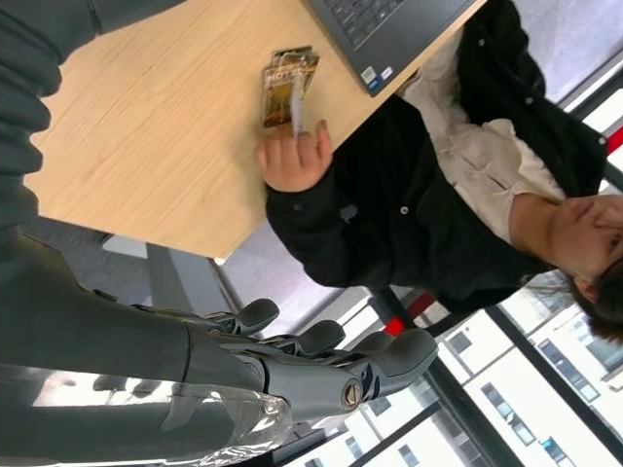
In camera coordinates, the surface at <119, 201> has a depth of 20.1 in.
The surface at <402, 402> has a depth from the camera of 139.8 in.
The camera sees the surface at <305, 166> at a depth of 21.3 in.
